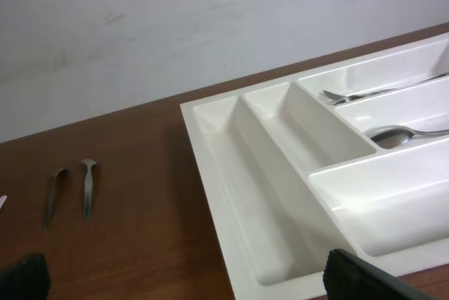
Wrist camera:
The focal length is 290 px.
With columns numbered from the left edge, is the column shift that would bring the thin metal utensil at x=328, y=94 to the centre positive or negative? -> Negative
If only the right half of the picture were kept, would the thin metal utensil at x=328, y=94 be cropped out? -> No
